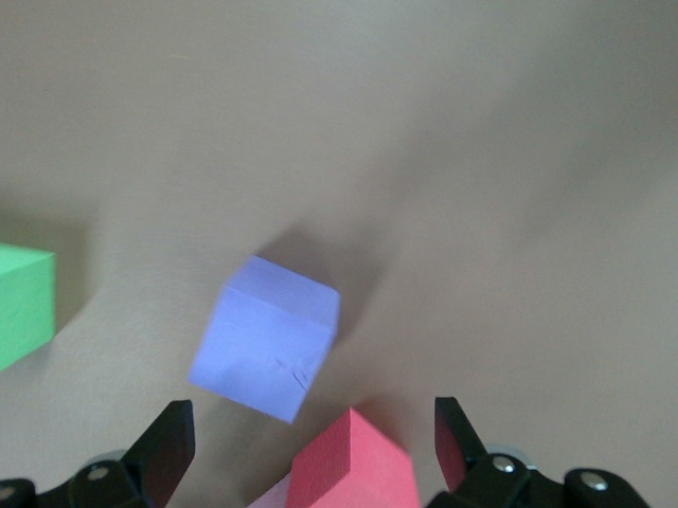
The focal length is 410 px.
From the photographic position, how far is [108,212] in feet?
0.816

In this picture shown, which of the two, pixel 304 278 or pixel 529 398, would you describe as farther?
pixel 529 398

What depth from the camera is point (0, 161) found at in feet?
0.794

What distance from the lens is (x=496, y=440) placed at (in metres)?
0.289

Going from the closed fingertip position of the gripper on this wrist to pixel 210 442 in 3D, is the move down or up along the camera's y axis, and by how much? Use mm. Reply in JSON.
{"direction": "down", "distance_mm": 74}

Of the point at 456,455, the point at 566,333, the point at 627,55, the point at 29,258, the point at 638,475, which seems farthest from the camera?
the point at 638,475

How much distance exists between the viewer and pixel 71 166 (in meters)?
0.242

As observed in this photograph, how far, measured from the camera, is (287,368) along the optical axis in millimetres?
212

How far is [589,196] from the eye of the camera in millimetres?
244

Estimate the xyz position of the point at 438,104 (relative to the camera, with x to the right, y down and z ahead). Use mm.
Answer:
(55, -86, 232)

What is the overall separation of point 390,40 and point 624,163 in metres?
0.154

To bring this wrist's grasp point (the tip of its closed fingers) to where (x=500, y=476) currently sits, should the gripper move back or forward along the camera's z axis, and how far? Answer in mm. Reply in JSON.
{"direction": "back", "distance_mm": 65}

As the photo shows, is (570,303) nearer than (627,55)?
No

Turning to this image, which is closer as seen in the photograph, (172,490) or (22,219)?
(172,490)

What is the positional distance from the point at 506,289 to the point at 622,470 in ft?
0.558

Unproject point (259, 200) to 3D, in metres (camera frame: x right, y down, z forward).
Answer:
(-0.050, -0.033, 0.247)

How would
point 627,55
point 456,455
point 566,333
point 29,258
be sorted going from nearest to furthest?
point 456,455 → point 627,55 → point 29,258 → point 566,333

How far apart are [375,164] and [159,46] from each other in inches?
5.41

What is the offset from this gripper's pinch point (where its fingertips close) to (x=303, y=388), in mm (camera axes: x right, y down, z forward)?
(-9, 10, 50)

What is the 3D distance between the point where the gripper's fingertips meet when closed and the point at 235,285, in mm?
76

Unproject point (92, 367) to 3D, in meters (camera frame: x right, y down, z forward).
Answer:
(-0.169, 0.076, 0.276)

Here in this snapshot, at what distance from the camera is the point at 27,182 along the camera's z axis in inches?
9.63

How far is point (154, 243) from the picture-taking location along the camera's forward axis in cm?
25.4

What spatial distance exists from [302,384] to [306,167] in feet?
0.402

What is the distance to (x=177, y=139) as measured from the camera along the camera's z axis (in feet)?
0.782

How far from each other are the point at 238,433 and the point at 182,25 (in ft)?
0.855

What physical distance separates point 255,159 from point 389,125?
8.0 centimetres
